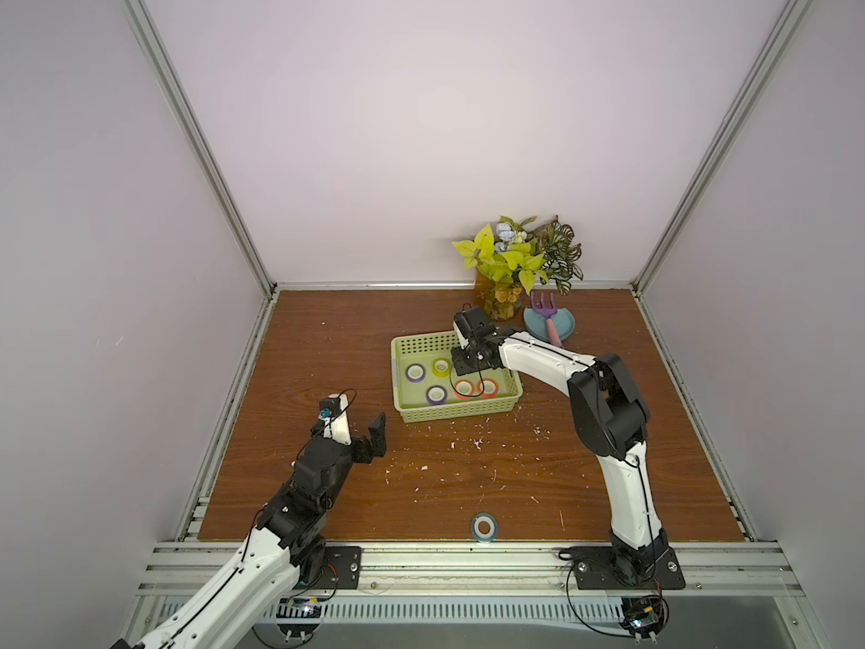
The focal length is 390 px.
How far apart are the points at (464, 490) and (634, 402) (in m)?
0.425
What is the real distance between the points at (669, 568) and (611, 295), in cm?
74.5
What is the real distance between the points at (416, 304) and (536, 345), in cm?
56.8
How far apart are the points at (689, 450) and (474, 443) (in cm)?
49.6
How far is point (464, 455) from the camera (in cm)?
89.4
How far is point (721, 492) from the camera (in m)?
0.846
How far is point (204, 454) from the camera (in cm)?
95.4
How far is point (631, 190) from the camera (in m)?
1.011
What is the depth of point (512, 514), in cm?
81.2
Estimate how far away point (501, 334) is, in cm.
75.1
